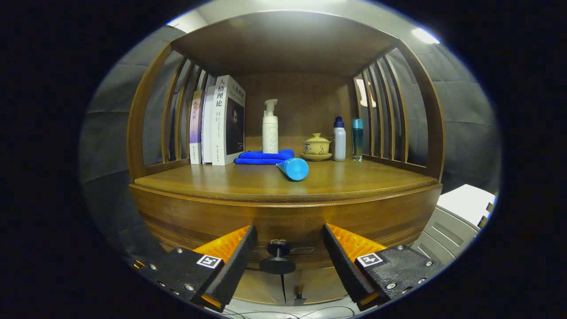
[request] Which one is farther, camera-wise: the blue tube @ x=294, y=169 or the point at x=207, y=81?
[reply] The point at x=207, y=81.
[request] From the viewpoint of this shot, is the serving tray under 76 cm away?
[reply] I can't tell, because I don't see any serving tray.
[request] Give me the depth of the white pump bottle. Report lengths in cm.
[reply] About 37.5 cm.
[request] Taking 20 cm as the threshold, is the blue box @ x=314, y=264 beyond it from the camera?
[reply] I don't see any blue box in this image.
